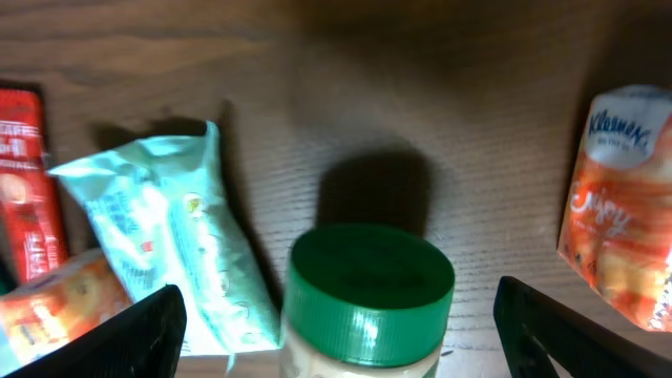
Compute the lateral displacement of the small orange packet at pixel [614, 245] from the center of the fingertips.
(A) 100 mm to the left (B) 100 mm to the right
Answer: B
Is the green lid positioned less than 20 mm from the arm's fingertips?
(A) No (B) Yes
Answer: A
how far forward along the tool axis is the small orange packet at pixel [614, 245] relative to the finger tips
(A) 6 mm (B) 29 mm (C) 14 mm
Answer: B
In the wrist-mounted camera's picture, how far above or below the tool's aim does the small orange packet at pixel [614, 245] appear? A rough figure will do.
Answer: 3 mm up
